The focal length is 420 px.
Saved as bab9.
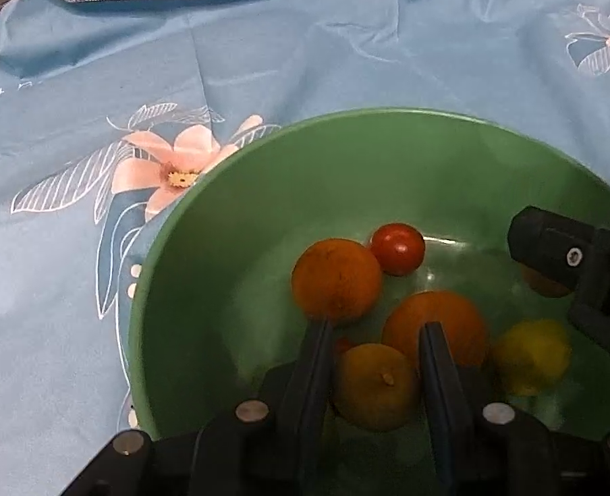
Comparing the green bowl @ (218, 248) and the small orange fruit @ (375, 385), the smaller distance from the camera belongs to the small orange fruit.
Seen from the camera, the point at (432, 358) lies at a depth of 3.9 inches.
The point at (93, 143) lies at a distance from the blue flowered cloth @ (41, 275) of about 4.9 inches.
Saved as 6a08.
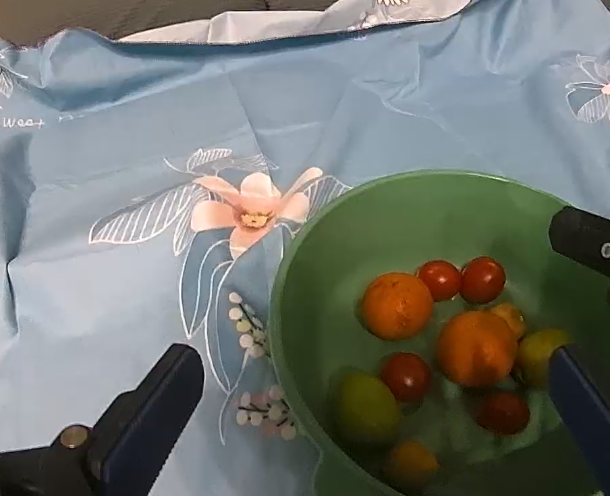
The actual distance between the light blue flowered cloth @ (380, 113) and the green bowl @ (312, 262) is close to 10.3 inches.
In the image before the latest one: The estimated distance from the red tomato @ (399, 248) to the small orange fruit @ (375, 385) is 4.1 inches.
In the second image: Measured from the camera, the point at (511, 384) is 8.4 inches away.
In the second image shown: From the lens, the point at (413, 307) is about 8.8 inches away.
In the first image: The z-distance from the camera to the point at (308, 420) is 3.2 inches.
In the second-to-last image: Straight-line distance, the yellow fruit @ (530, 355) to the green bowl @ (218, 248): 5.4 inches.
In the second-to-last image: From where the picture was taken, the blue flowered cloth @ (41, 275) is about 8.7 inches away.
